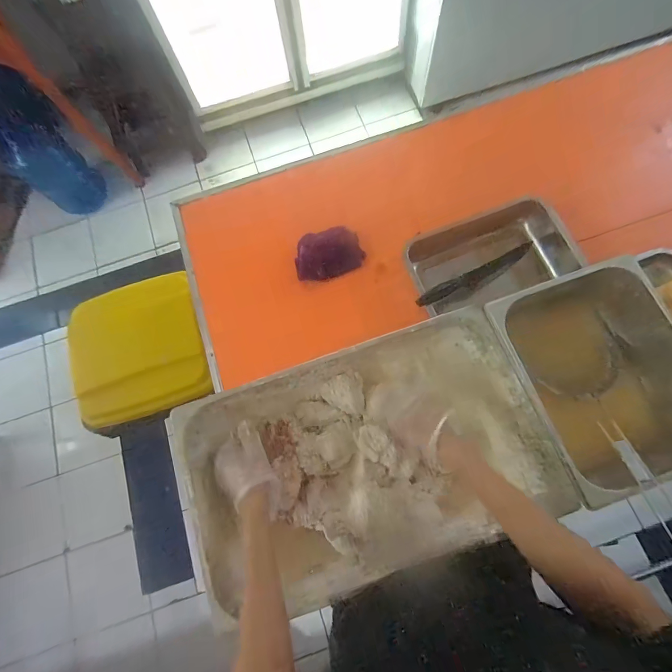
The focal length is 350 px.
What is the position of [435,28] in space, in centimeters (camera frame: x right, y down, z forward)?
(44.6, -137.9, 158.2)

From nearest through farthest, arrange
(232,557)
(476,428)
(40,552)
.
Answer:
(232,557), (476,428), (40,552)

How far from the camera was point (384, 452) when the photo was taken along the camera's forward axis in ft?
1.869

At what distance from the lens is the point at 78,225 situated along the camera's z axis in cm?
187.1

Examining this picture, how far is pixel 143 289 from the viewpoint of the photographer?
120.4 cm

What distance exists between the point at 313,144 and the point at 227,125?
0.470 m

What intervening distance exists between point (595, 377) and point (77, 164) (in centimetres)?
226.9

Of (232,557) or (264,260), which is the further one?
(264,260)

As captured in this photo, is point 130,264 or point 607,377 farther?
point 130,264

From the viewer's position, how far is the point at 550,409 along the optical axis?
0.734 m

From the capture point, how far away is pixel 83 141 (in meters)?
1.717

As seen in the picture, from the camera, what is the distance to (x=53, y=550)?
149.5cm

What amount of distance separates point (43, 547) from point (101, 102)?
2007mm

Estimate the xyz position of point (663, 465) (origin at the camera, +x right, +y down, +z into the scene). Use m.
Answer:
(0.562, 0.223, 0.607)

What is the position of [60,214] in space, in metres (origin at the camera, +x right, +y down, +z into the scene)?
(-1.419, -0.627, 1.820)

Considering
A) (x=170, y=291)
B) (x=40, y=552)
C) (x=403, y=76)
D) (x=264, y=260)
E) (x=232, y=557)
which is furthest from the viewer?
(x=403, y=76)

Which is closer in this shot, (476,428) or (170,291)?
(476,428)

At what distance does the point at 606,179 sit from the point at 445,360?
704 millimetres

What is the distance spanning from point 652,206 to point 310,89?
1.614 m

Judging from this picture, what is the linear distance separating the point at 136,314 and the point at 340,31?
1.745 m

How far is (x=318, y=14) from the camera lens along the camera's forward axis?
5.768 feet

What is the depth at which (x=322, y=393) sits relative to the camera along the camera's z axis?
0.647m

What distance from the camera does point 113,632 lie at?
1.488 metres
